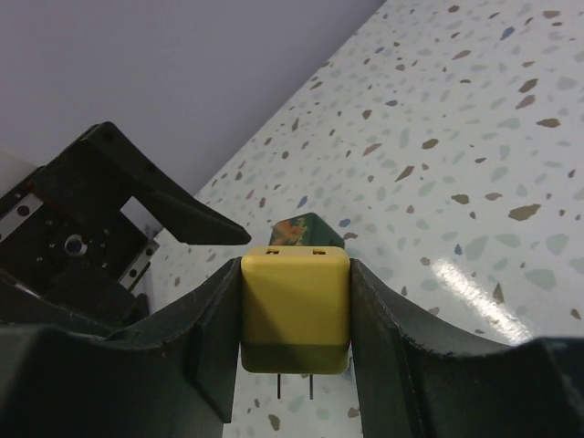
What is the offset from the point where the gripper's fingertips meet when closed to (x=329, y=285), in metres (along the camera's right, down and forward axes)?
(0.012, 0.003, -0.024)

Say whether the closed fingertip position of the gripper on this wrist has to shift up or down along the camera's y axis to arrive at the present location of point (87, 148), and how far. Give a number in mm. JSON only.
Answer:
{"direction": "up", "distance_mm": 67}

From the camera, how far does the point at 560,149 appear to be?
32.1cm

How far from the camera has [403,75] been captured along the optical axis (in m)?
0.510

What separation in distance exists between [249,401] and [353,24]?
687 mm

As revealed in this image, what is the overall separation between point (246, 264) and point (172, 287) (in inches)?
20.09

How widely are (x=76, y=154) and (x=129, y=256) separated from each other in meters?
0.079

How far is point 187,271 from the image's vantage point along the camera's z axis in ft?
1.932

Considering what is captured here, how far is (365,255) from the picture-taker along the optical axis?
39.1 cm

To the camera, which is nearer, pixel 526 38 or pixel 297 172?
pixel 526 38

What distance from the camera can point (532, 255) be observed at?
29.1 cm

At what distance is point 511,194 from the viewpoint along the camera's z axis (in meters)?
0.327

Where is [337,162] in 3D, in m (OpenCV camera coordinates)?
(0.053, -0.086, 0.500)

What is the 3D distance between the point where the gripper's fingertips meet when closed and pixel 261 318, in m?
0.029

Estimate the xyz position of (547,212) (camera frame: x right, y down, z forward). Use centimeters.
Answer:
(21.0, -1.1, 30.1)

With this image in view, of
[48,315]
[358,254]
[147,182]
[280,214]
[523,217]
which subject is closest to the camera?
[48,315]

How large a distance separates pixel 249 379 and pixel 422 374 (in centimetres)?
38.2

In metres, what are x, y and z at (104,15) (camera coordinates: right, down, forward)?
(-0.302, -0.323, 0.549)

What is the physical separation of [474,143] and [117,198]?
1.137ft

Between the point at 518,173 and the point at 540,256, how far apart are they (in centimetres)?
8.8

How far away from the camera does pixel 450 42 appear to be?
0.486 metres

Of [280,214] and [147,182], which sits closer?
[147,182]

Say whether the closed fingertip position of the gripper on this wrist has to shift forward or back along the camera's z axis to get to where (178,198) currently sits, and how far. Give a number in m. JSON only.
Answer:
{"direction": "forward", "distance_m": 0.085}

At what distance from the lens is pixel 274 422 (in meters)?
0.355

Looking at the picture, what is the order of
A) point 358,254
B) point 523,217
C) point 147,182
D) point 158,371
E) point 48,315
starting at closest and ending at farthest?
1. point 158,371
2. point 48,315
3. point 147,182
4. point 523,217
5. point 358,254

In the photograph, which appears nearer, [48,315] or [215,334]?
[215,334]

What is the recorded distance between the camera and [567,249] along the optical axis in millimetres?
278
